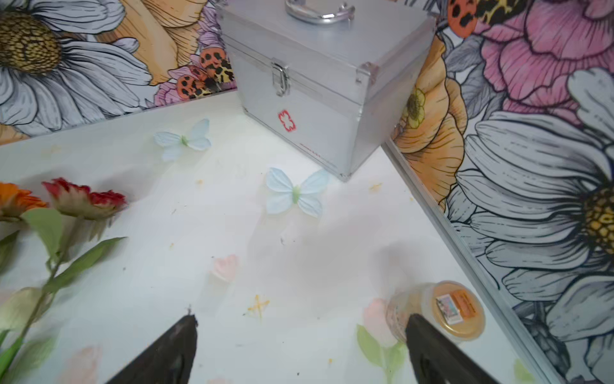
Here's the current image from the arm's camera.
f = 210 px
1. How would the gripper need to translate, in its own coordinates, for its tips to touch the metal case @ 327,79 (mm)? Number only. Count right and down and forward as positive.
(27, -94, 210)
